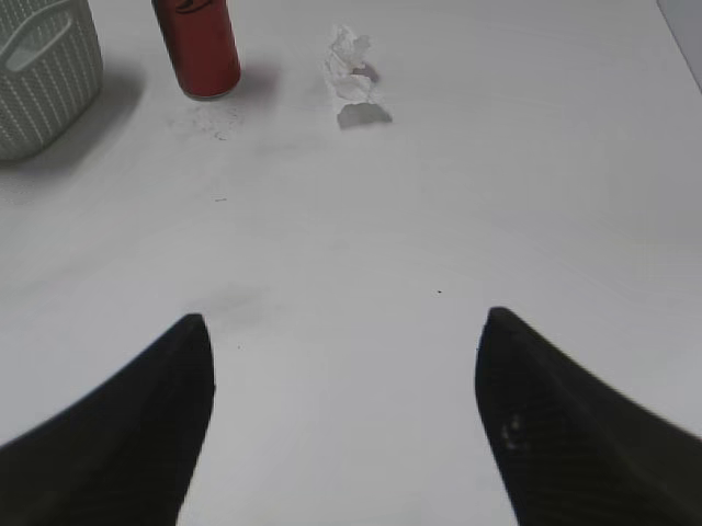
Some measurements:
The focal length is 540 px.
fingertips to the can: Left by 10.4 cm; up by 4.2 cm; forward by 32.8 cm.
